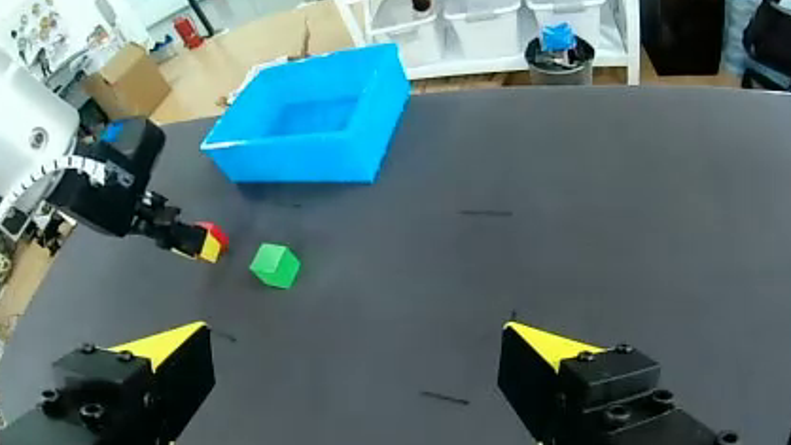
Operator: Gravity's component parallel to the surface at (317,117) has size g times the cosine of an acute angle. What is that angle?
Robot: approximately 87 degrees
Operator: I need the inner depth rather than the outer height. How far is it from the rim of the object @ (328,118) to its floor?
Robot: approximately 6.9 centimetres
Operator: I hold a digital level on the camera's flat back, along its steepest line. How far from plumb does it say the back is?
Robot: approximately 47 degrees
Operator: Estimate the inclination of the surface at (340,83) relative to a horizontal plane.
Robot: approximately 85 degrees
